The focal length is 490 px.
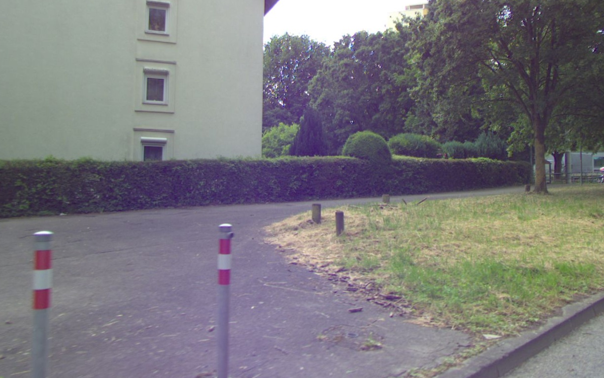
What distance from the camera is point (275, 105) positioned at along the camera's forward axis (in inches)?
2580

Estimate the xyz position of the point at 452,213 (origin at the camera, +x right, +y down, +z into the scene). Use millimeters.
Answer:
(3181, 488, 10786)

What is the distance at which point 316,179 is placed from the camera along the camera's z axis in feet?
61.3

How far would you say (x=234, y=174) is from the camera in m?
16.8

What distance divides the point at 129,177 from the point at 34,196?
2685 millimetres

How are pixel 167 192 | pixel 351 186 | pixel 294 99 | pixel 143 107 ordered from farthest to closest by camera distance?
pixel 294 99 > pixel 351 186 > pixel 143 107 > pixel 167 192

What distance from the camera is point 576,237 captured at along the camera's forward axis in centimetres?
804

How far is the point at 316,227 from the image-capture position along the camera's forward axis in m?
9.16

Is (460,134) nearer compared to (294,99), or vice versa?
(460,134)

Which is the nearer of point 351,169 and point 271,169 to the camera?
point 271,169

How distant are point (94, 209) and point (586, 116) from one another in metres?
22.7

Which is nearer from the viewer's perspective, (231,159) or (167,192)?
(167,192)

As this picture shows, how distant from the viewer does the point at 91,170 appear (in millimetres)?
14297

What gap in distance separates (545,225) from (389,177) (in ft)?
39.8

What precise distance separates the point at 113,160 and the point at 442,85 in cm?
1220

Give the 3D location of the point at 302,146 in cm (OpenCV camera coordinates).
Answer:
(3, -178, 2130)

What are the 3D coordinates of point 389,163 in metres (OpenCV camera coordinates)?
(3.66, -1.07, 20.92)

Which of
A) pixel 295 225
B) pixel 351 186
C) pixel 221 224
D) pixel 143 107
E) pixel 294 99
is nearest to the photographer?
pixel 295 225

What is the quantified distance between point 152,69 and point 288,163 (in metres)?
6.34

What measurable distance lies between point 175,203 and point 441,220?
9.16 meters

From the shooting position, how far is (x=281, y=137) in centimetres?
4441

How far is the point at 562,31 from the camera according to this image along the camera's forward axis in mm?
17640

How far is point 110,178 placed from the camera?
47.8 ft
